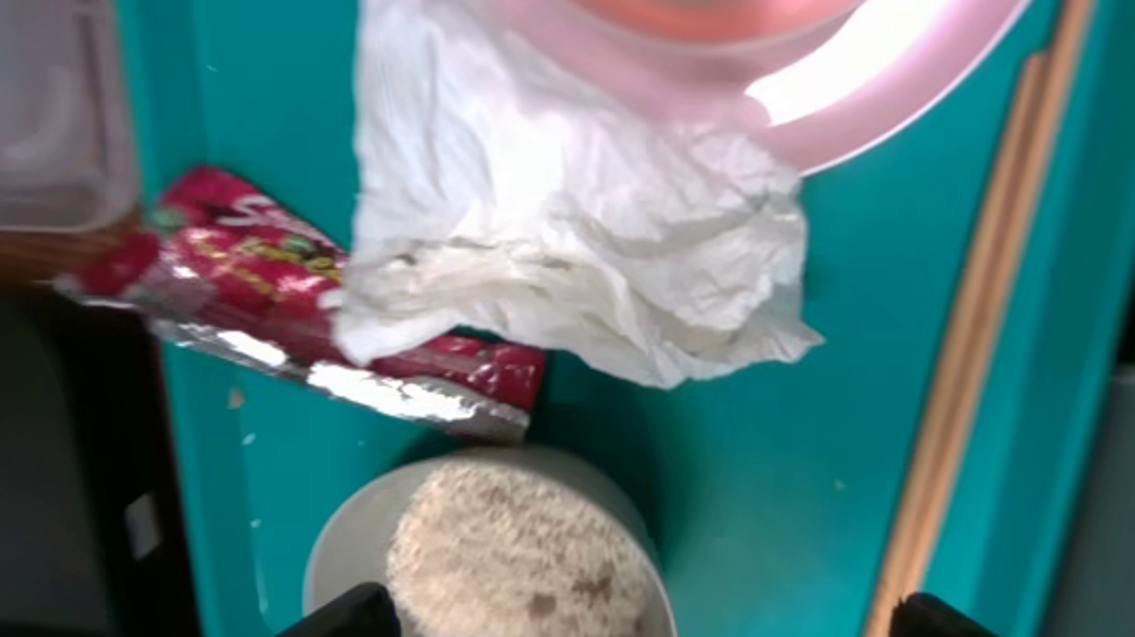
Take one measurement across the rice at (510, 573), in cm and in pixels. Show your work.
Physical span ≈ 9.2 cm
Edges: (399, 527), (635, 625)
Span in pixels = √((635 - 399)² + (625 - 527)²) = 256 px
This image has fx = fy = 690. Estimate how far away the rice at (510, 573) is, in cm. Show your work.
Distance from the camera = focal length · physical span / span in pixels = 690 · 9.2 / 256 = 24.8 cm
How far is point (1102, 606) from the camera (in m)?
0.20
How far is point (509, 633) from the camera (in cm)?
24.4
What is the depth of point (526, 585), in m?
0.24
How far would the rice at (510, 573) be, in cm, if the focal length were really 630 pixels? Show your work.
Distance from the camera = focal length · physical span / span in pixels = 630 · 9.2 / 256 = 22.6 cm
